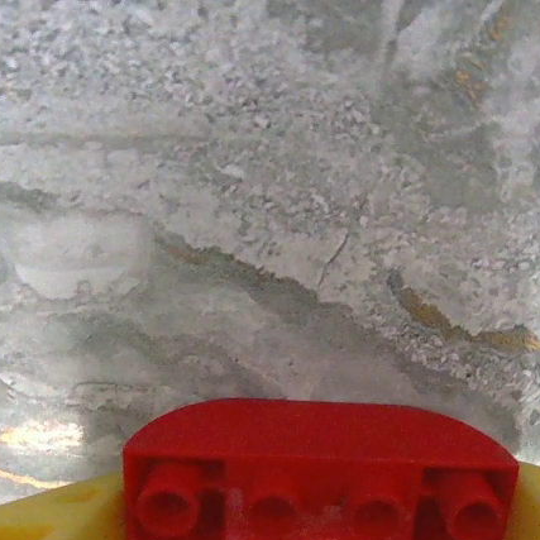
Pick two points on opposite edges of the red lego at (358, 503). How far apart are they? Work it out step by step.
True span ≈ 6.1 cm
Edges: (127, 503), (510, 503)
Apparent span = 510 - 127 = 383 px
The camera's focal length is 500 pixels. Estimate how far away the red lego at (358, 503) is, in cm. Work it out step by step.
Distance from the camera = focal length * true span / apparent span = 500 * 6.1 / 383 = 8.0 cm
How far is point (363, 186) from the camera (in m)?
0.084
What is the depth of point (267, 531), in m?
0.072
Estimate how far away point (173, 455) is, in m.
0.074
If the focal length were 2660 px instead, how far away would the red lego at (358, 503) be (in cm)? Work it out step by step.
Distance from the camera = focal length * true span / apparent span = 2660 * 6.1 / 383 = 42.4 cm
